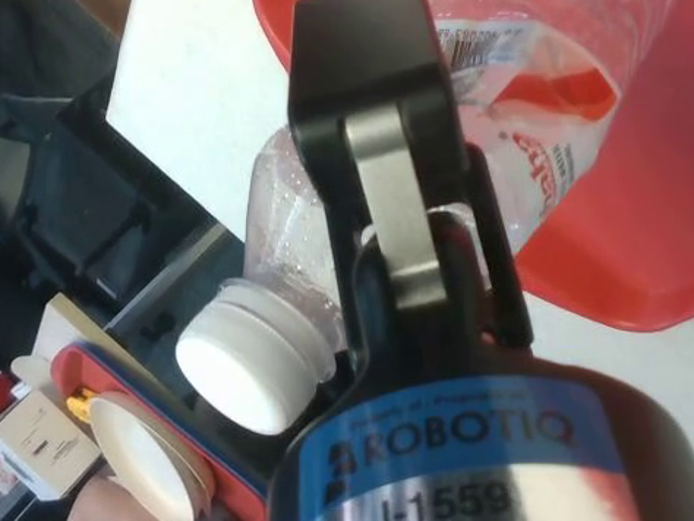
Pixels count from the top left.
Quick one: point (185,410) or point (681,236), which is farther out from the camera?
(A) point (185,410)
(B) point (681,236)
=> A
distance from point (681,236) to point (687,95)?
(A) 0.23m
(B) 0.04m
(C) 0.13m
(D) 0.07m
=> D
If you stretched a string from point (185,410) straight to point (166,351), how long would it be?
(A) 1.39m
(B) 2.03m
=> B
Which is closer to the camera if you compare point (10,438) and point (166,351)?
(A) point (10,438)
(B) point (166,351)
=> A
Does the camera see point (687,95) from a shorter distance than point (147,479)?
(A) No
(B) Yes
=> B
Taking 2.8m as the threshold, is point (161,511) beyond it from the camera?
(A) No
(B) Yes
=> A
